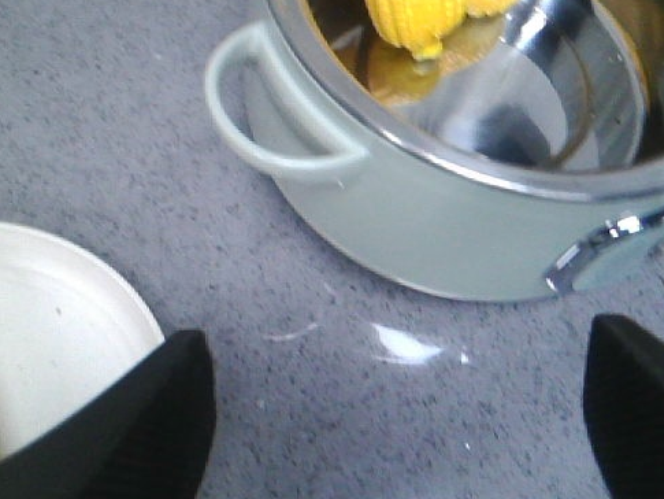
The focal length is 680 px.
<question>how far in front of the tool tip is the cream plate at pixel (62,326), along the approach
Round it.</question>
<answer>~7 in</answer>
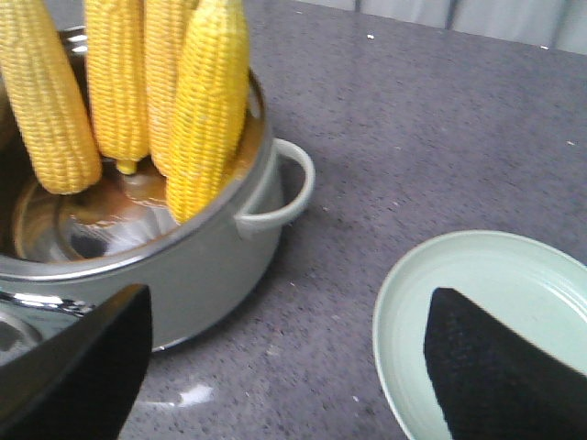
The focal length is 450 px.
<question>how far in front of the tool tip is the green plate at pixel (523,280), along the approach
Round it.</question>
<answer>~9 in</answer>
